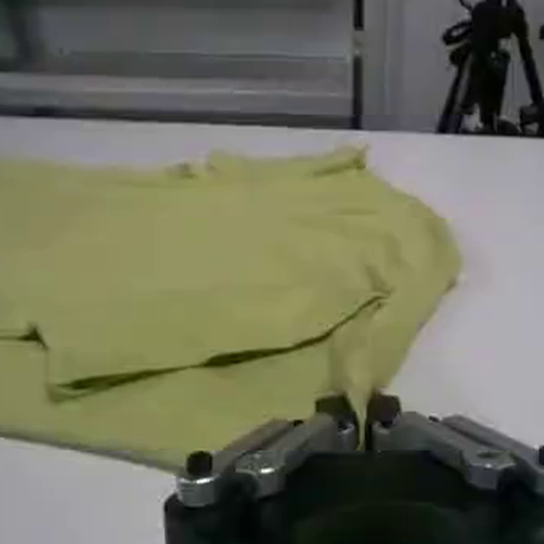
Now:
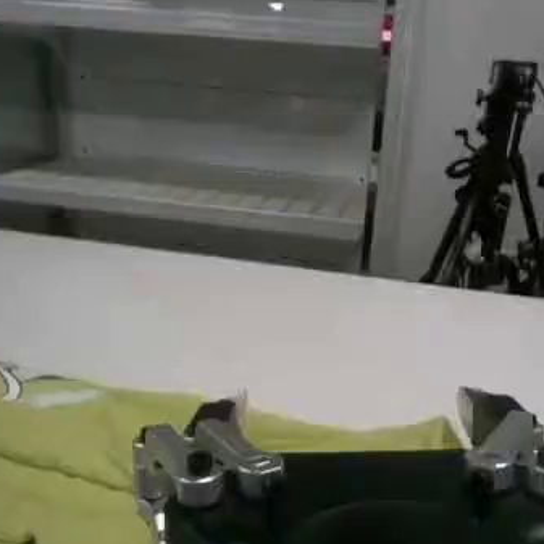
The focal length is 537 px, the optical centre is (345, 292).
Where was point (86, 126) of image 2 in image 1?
[53, 21]
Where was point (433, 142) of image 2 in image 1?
[424, 11]
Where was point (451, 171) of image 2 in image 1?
[447, 38]
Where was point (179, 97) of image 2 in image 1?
out of view
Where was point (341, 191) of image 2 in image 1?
[324, 70]
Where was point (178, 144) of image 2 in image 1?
[155, 34]
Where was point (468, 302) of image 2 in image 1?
[463, 145]
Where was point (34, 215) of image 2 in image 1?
hidden
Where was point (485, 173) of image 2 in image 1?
[480, 31]
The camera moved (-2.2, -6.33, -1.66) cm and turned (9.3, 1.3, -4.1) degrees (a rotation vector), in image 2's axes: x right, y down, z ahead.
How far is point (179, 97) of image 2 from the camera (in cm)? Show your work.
Same point in image 1: out of view, so can't triangulate
Depth: about 140.8 cm
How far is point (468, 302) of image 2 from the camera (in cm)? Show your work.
Same point in image 1: (463, 145)
Lens distortion: small
Corrected for the turn = (463, 145) rotated by (-9.3, -1.3, 4.1) degrees = (454, 244)
Disparity in y = 244 - 302 = -58 px
Pixels from centre = 244 - 292 = -48 px
Depth = (focal length * move down - pixels from centre * move ahead) / disparity = (537 * (-6.33) - (-48) * (-1.66)) / (-58) = (-3399.21 - 79.68) / (-58) = -3478.89 / (-58) = 60.0 cm
